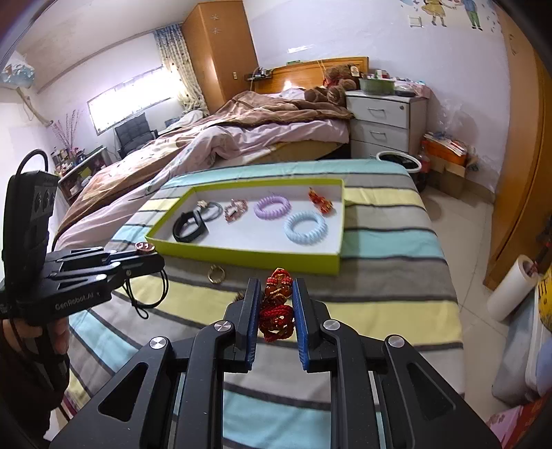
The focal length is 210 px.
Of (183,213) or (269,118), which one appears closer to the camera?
(183,213)

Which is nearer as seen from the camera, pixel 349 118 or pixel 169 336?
pixel 169 336

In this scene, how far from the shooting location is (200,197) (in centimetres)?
39.4

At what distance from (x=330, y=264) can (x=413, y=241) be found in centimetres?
11.5

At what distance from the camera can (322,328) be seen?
74 mm

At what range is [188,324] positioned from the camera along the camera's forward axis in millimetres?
200

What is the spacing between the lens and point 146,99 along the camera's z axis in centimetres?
209.2

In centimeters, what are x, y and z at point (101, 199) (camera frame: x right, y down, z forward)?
(-73.2, -13.6, 67.4)

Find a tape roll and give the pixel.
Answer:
[511, 287]

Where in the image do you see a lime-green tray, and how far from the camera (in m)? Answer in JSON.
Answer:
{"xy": [242, 256], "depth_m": 0.231}

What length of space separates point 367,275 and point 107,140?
10.156 ft

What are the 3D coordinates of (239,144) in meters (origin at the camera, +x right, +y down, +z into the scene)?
(-0.160, -0.394, 0.899)

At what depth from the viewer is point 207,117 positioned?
192.5cm

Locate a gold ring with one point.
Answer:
(216, 274)

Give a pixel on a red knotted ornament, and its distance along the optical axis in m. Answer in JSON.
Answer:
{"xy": [278, 307], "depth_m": 0.107}

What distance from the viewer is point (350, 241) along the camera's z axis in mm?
243

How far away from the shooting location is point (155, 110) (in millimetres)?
2187

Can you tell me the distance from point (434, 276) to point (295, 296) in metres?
0.177

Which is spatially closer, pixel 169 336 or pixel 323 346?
pixel 323 346

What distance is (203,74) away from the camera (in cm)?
203.0

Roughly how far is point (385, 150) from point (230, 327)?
126.3 centimetres
